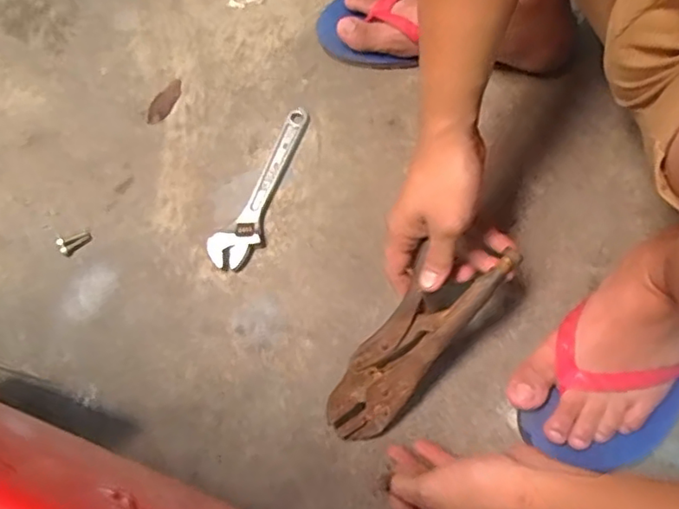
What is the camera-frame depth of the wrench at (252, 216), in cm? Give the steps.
Opposite edges: (308, 116), (213, 264)
Physical size across the line of sight ≈ 18.5 cm
Apparent size = √((308 - 213)² + (264 - 116)²) = 176 px
Focal length ≈ 590 px
Distance from the camera = focal length · physical size / apparent size = 590 · 18.5 / 176 = 62.0 cm
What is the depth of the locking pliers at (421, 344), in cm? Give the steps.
Opposite edges: (507, 248), (353, 440)
Physical size across the line of sight ≈ 21.6 cm
Apparent size = √((507 - 353)² + (440 - 248)²) = 246 px
Distance from the camera = focal length · physical size / apparent size = 590 · 21.6 / 246 = 51.8 cm
